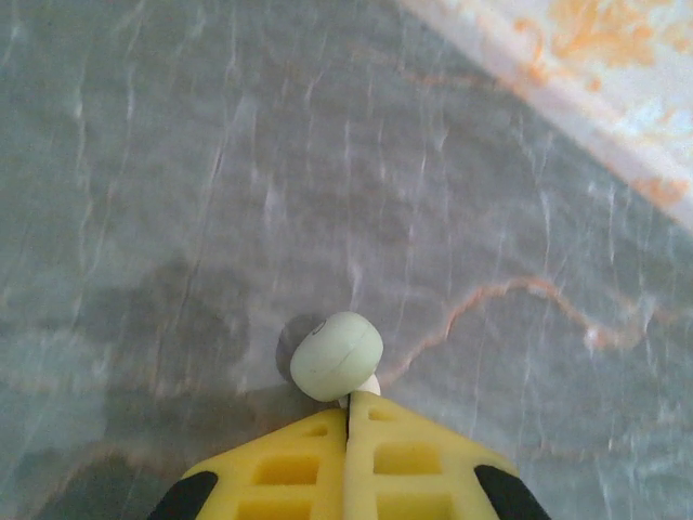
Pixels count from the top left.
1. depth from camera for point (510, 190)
4.8 inches
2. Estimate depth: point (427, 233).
4.3 inches
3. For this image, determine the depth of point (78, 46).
3.4 inches
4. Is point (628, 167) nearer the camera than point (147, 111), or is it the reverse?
point (147, 111)
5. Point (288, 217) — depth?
3.9 inches
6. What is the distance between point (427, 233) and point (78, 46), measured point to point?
3.5 inches
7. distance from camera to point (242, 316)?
3.6 inches
